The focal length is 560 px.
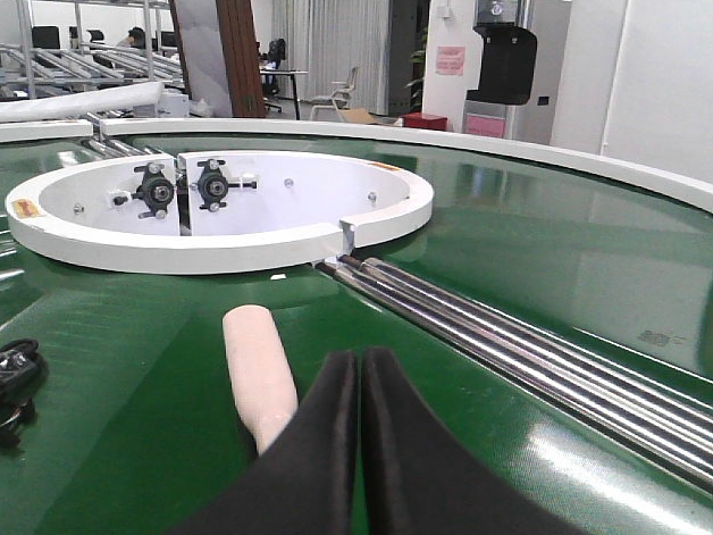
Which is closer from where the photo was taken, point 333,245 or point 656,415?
point 656,415

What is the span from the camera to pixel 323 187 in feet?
3.812

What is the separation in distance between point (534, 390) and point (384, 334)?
0.473 feet

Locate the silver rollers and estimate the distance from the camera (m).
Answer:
(503,349), 0.517 m

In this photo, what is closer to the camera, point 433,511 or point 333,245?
point 433,511

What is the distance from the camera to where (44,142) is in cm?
137.4

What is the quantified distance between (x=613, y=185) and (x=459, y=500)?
1.222m

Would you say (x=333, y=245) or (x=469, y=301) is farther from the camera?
(x=333, y=245)

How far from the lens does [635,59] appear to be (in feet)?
10.478

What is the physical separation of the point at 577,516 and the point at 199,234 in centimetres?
96.2

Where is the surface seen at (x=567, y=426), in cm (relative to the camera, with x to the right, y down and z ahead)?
(15.4, 11.6, 41.7)

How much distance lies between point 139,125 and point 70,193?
713mm

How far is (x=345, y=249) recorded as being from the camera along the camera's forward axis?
2.349 ft

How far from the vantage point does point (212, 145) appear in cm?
147.9

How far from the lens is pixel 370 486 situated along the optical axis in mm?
89

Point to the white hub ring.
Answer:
(220,249)

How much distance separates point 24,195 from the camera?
77.8 cm

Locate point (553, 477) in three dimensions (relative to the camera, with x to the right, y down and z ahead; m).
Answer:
(0.126, 0.135, 0.367)

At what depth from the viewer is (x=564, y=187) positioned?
1.143 metres
